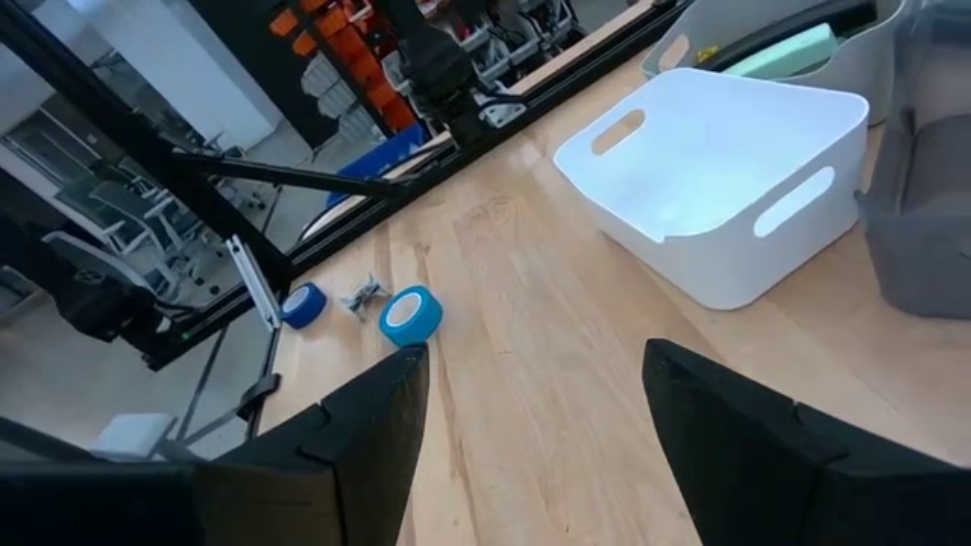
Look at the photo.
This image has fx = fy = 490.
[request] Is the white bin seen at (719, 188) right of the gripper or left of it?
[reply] Right.
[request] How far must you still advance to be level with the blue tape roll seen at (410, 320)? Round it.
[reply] ~33 centimeters.
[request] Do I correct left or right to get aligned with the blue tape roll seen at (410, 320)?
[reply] Left.
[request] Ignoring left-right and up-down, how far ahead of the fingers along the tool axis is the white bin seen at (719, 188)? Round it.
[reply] ~31 centimeters.
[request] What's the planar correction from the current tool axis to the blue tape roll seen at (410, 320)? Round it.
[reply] 9 centimeters to the left, 15 centimeters down.
